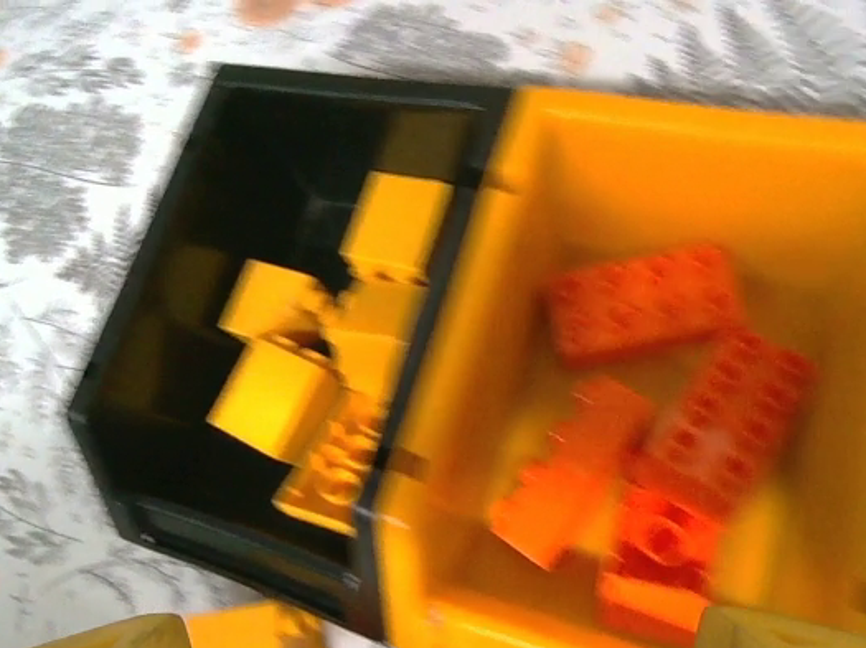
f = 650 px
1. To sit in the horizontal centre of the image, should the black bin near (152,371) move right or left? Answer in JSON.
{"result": "right"}
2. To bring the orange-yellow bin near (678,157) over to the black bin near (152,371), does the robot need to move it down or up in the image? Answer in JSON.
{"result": "down"}
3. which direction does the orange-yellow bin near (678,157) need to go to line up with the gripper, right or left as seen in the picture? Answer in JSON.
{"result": "left"}
